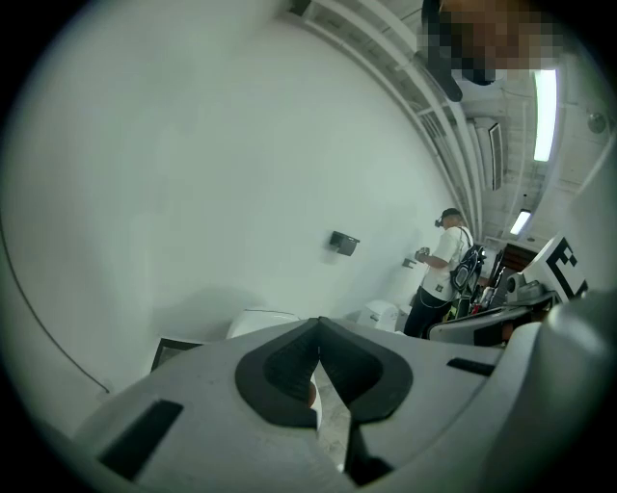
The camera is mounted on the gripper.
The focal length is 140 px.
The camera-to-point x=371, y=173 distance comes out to 100.5 centimetres.
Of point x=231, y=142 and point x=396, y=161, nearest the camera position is point x=231, y=142.
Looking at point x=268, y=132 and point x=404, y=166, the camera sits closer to point x=268, y=132.
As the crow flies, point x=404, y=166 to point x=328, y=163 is 87.0 centimetres.
